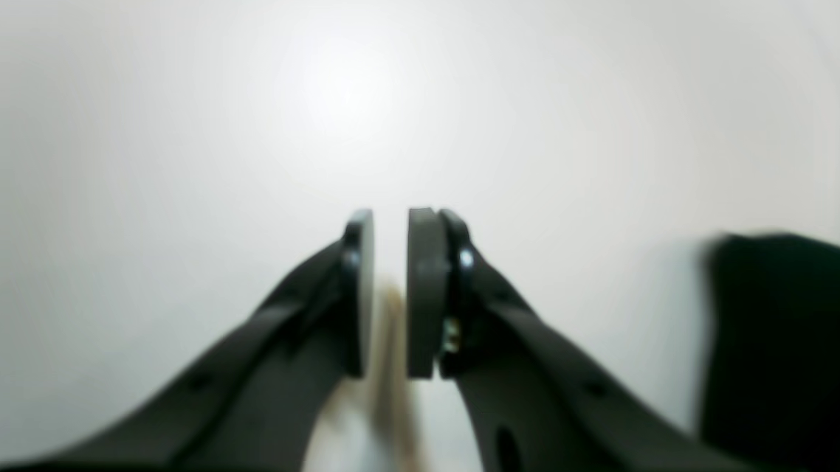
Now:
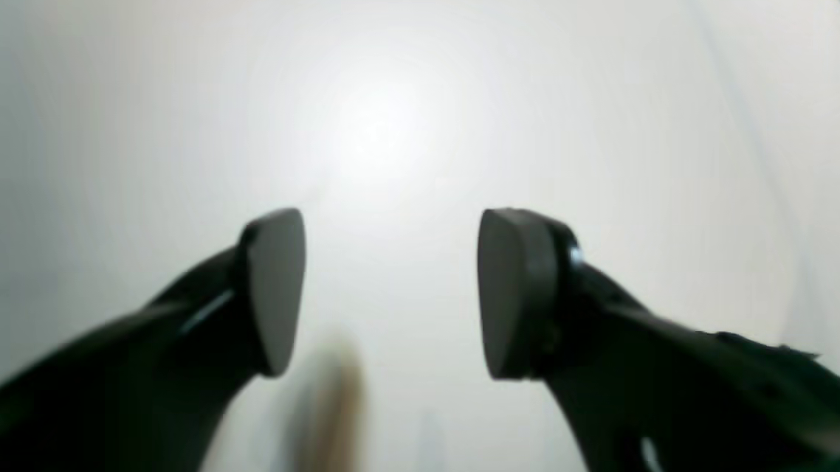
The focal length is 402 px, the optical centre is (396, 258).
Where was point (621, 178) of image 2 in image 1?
[569, 42]
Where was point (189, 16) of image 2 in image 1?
out of view
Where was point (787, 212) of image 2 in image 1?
out of view
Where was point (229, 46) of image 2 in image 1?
out of view
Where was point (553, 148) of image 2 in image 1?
[453, 29]
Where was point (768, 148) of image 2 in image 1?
out of view
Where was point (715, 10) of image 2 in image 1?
out of view
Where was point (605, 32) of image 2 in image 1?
out of view
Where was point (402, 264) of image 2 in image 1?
[258, 259]
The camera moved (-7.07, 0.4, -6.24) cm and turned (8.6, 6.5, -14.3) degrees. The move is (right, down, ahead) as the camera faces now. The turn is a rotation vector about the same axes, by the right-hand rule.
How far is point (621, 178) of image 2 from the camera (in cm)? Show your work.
Same point in image 1: (569, 42)
Lens distortion: small
With the camera's turn undone = (569, 42) rotated by (-8.6, -6.5, 14.3) degrees = (545, 160)
Shift in x = 545 - 621 = -76 px
Pixels from centre = 545 - 396 = 149 px
Depth = (focal length * move right - pixels from centre * move ahead) / shift = (402 * (-7.07) - 149 * (-6.24)) / (-76) = (-2842.14 - (-929.76)) / (-76) = -1912.38 / (-76) = 25.2 cm
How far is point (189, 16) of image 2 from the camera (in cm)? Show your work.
Same point in image 1: out of view, so can't triangulate
Estimated depth ~ 18.8 cm
